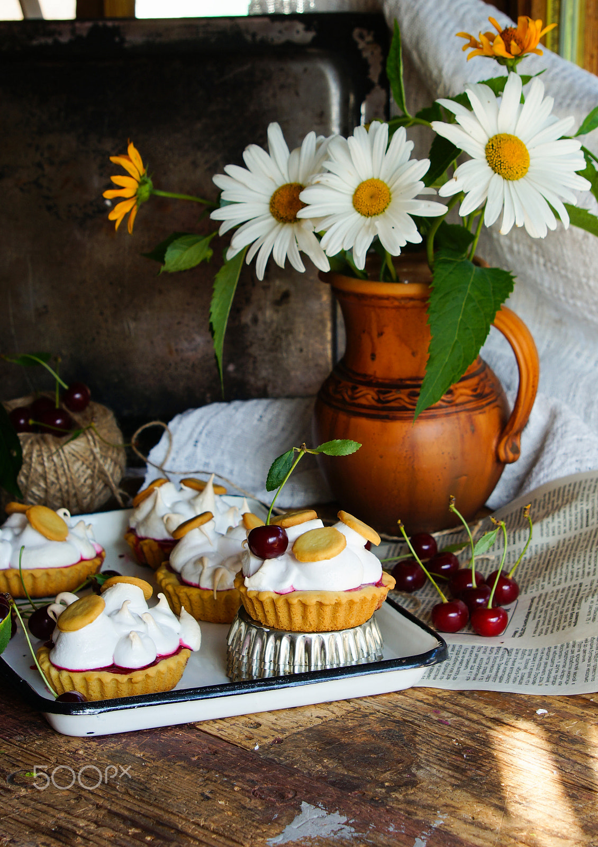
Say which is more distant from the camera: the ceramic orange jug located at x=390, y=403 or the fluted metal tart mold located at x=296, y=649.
the ceramic orange jug

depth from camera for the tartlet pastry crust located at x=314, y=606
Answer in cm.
65.1 centimeters

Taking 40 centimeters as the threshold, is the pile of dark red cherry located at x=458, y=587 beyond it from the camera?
yes

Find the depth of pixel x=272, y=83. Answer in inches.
38.9 inches

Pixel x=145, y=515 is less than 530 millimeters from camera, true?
no

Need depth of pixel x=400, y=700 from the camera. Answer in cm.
66.4 centimeters

